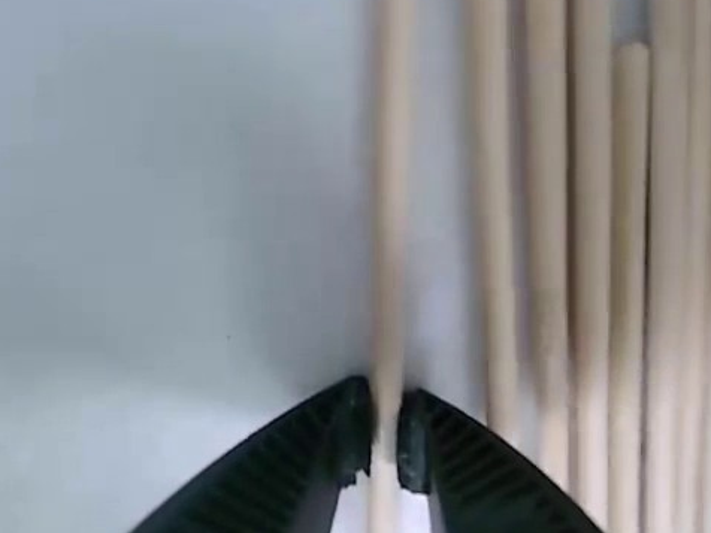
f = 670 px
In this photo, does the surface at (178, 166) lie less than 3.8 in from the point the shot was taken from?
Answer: no
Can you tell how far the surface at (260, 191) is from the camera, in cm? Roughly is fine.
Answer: about 13 cm
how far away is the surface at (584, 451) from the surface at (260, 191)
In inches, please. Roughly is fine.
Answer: about 3 in
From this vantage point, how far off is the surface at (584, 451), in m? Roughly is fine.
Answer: about 0.14 m
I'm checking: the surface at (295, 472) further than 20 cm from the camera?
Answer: no
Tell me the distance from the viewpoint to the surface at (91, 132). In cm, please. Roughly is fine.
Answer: about 12 cm
